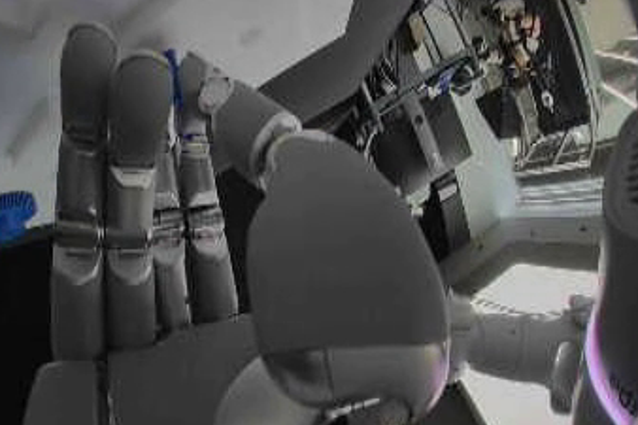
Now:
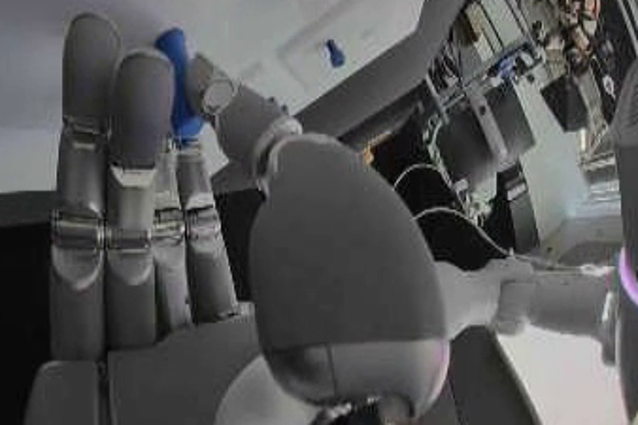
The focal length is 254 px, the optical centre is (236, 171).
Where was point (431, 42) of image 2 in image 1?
[369, 49]
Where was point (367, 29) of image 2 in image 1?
[254, 30]
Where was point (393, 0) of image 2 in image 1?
out of view
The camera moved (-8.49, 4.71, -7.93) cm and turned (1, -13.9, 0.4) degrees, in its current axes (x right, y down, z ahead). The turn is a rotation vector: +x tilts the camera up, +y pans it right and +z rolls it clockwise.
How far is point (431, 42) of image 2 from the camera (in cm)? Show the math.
In image 1: (369, 49)
Lens distortion: too large to triangulate
Depth ≈ 34.6 cm
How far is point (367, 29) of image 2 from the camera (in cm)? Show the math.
In image 1: (254, 30)
Lens distortion: too large to triangulate
Depth ≈ 21.9 cm
